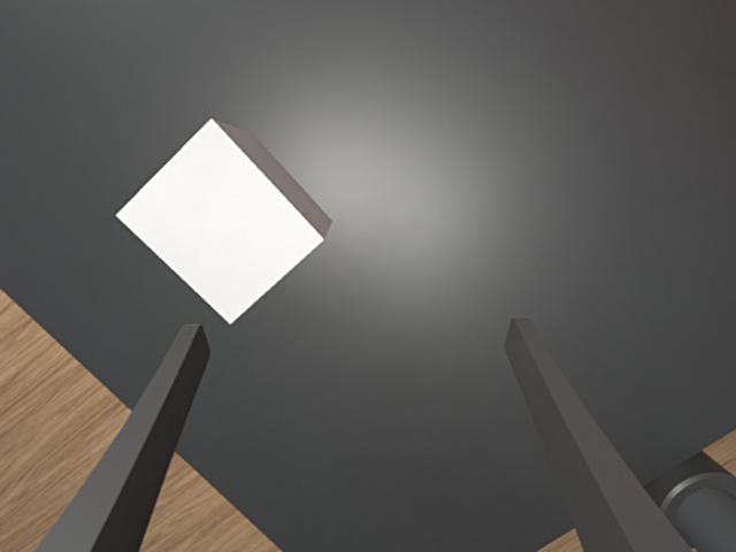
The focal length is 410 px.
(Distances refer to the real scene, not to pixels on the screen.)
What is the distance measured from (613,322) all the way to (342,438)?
270 millimetres

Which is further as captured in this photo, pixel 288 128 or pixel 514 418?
pixel 514 418

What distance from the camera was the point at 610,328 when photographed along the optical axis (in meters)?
0.370

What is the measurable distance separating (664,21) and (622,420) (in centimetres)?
34.2

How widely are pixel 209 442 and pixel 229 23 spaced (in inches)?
13.98

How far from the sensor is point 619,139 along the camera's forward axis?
0.330 m

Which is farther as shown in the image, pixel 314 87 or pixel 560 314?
pixel 560 314

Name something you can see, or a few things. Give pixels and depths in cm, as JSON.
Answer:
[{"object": "box", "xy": [227, 217], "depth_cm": 24.0}]

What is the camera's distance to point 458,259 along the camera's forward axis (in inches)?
13.78

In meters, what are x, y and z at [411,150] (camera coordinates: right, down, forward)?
(0.034, -0.100, 0.327)

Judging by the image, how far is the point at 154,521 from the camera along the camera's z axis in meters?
1.149

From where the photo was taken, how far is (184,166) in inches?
9.14

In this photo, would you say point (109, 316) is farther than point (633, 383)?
No

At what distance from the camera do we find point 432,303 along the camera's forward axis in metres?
0.359

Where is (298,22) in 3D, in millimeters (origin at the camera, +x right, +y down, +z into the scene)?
(-51, -187, 302)

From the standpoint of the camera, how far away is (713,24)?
1.020 feet

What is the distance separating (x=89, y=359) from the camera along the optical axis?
0.363m

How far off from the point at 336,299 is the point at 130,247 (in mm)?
175
